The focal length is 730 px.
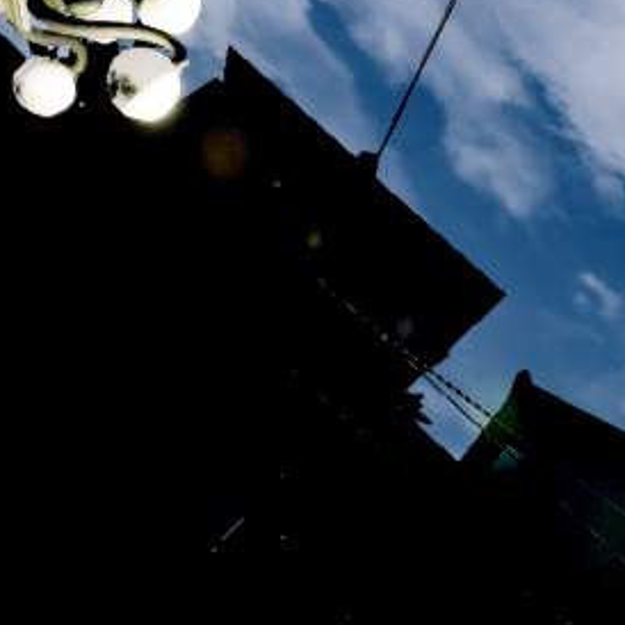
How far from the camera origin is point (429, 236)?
22.4 metres

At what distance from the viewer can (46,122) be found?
53.5ft

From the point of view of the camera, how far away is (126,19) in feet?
10.2

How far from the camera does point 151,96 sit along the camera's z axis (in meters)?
2.49

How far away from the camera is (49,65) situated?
124 inches

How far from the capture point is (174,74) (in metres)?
2.54
